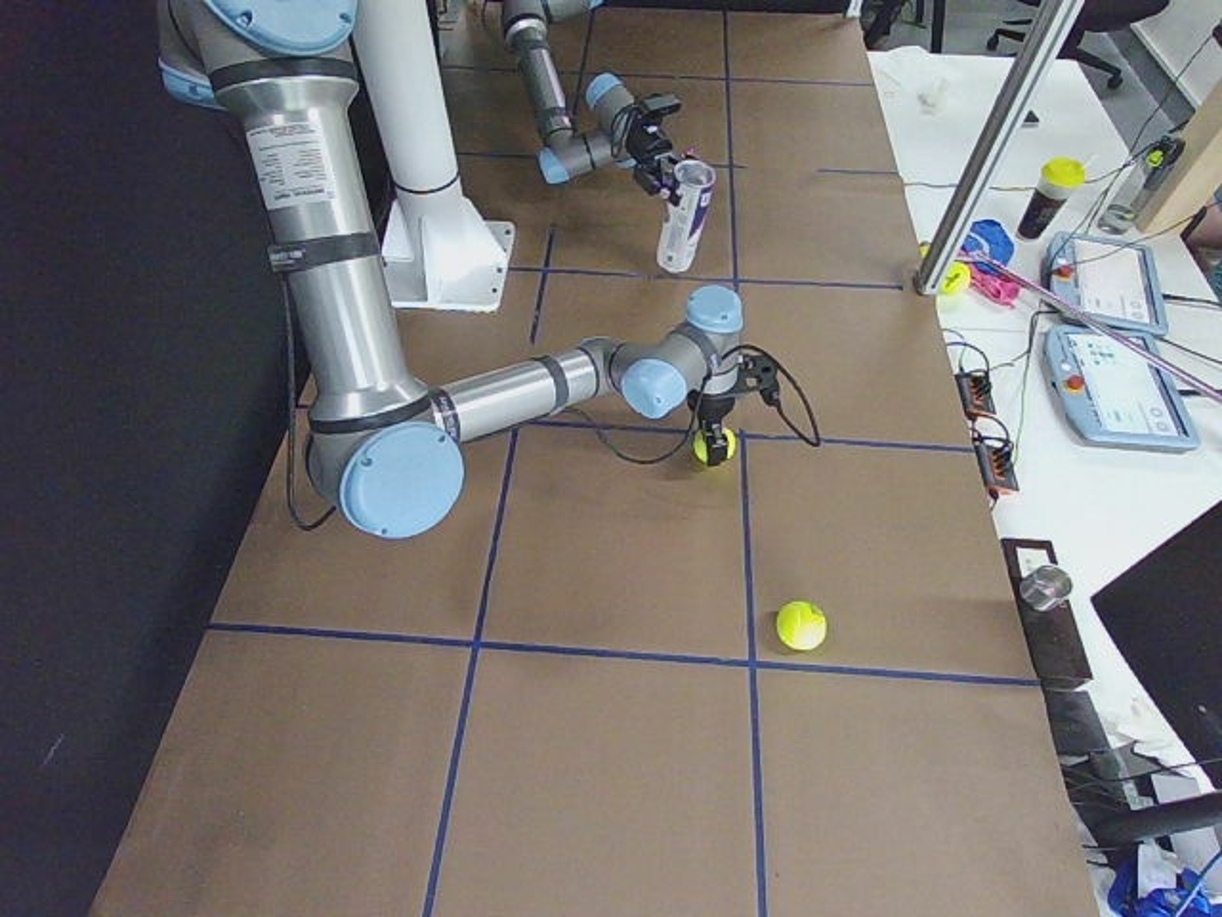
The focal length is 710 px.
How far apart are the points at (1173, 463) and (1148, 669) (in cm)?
58.8
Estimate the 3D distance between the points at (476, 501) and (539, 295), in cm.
50.0
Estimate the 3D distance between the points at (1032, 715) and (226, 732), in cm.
109.9
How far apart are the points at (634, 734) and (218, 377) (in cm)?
87.4
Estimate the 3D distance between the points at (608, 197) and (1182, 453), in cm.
127.3
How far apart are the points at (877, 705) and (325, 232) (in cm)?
89.9
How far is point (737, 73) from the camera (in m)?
1.960
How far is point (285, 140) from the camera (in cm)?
57.3
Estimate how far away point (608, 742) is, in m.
0.949
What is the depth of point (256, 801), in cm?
90.9
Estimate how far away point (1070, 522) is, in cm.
125.8
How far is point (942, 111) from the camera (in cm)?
203.9
